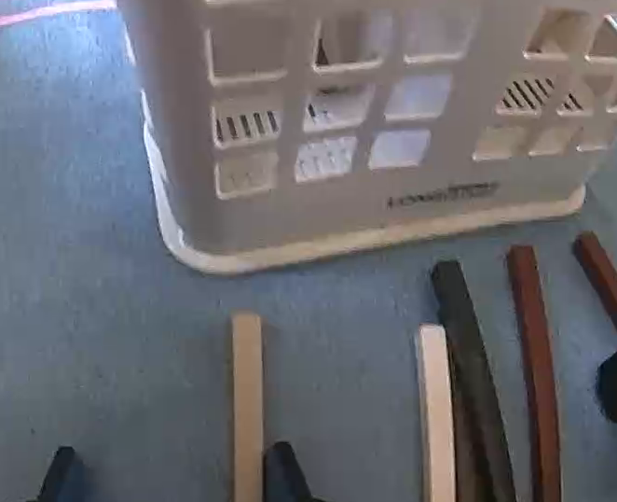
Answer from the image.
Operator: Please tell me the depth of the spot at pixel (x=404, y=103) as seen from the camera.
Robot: The spot at pixel (x=404, y=103) appears at a camera distance of 113 mm.
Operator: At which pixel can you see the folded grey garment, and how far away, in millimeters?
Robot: There isn't a folded grey garment in this view.
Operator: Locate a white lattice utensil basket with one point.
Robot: (x=387, y=0)
